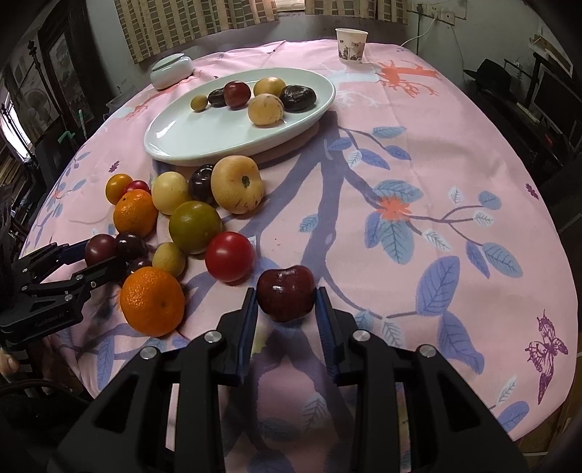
> Need to know the nearer one: point x=267, y=329 or point x=347, y=348.
point x=347, y=348
> Point to a cherry.
x=286, y=293
> Find a tomato. Give the pixel, then the depth in centimeters.
x=229, y=257, 13.3 centimetres
